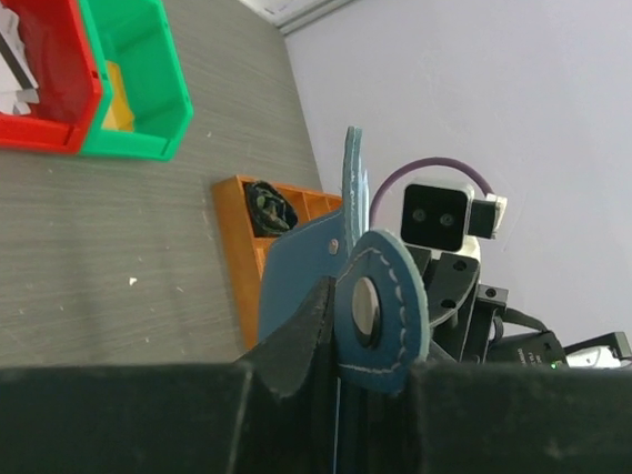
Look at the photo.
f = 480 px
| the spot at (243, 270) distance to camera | 647 mm |
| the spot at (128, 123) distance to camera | 560 mm |
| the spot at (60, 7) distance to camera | 446 mm |
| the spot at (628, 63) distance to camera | 760 mm |
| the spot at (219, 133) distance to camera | 730 mm |
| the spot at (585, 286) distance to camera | 784 mm |
